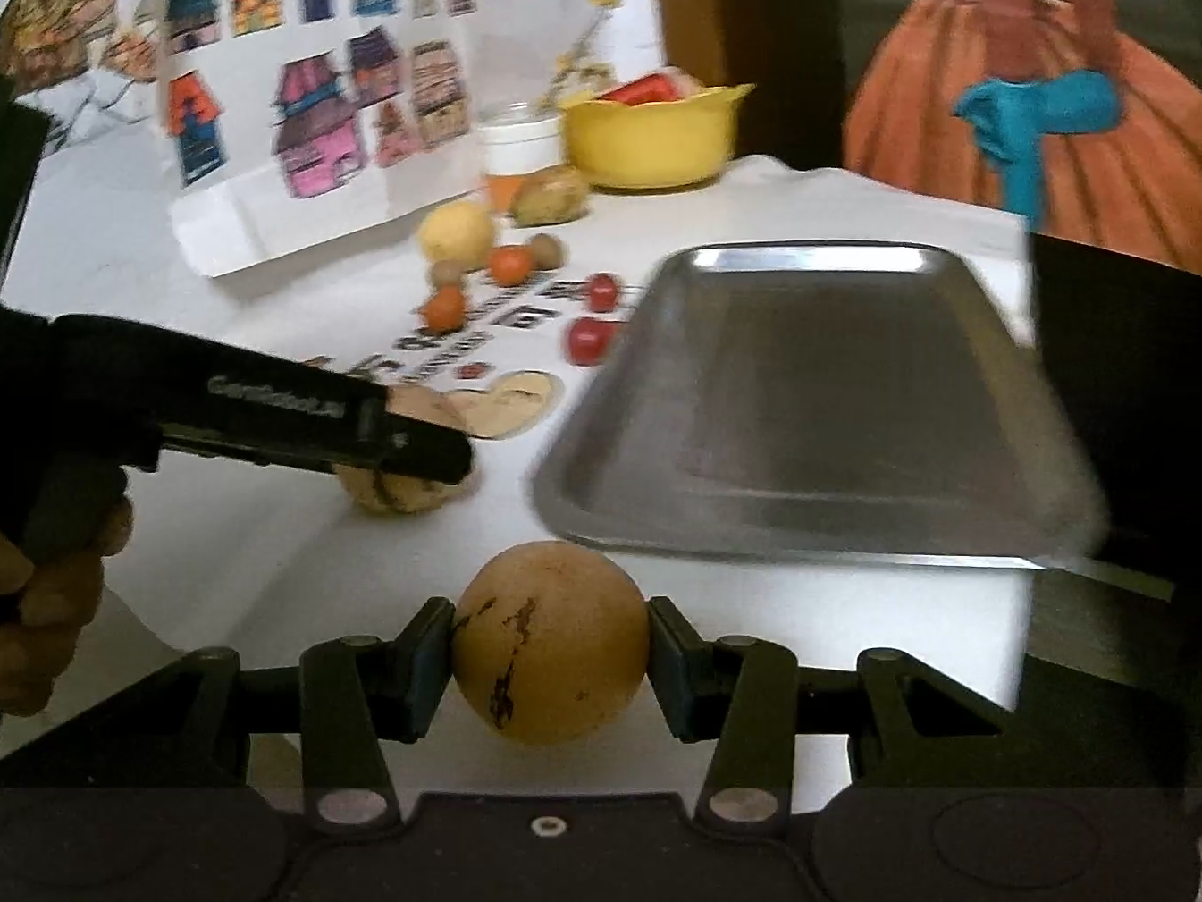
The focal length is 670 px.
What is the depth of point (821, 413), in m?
0.270
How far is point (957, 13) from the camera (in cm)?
61.4
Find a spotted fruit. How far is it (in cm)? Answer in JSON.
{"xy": [550, 653], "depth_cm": 11.5}
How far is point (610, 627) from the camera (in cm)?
11.9
